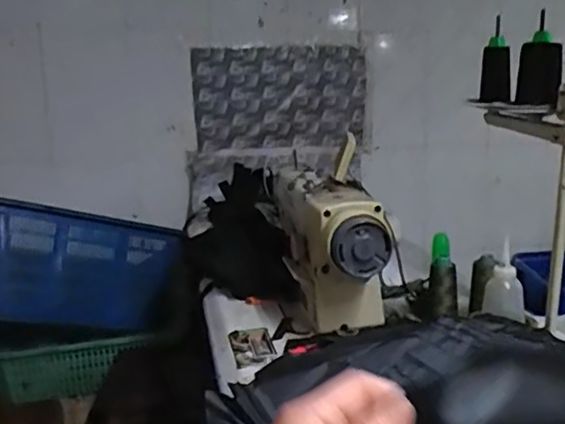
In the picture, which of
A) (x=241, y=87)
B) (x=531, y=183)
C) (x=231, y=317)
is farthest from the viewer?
(x=531, y=183)

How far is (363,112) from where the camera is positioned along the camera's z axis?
1898mm

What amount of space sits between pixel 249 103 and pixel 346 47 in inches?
13.57

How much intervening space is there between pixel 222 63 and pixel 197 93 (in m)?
0.135

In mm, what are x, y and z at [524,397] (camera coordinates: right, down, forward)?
(128, 98, 316)

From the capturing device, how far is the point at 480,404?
307mm

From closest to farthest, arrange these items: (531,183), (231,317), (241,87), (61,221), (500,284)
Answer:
(500,284) → (231,317) → (61,221) → (241,87) → (531,183)

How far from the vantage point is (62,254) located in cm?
149.1

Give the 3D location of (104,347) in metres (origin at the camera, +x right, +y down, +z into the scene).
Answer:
(-0.439, 0.335, 1.532)

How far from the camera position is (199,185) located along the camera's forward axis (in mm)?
1753

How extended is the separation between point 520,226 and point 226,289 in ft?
4.490

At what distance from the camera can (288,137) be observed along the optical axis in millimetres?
1869

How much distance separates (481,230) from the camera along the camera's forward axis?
2.133 m

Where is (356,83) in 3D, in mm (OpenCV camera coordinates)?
(230, -400, 1872)

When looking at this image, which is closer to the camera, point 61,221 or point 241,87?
point 61,221

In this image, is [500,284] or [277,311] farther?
[277,311]

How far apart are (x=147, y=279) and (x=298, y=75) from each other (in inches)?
29.42

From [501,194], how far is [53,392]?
1520 mm

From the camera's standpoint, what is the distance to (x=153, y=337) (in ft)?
5.202

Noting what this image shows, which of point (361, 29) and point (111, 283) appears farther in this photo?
point (361, 29)

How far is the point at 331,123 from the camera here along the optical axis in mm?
1926

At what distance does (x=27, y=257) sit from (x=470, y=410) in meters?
1.368

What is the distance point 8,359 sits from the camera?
57.93 inches
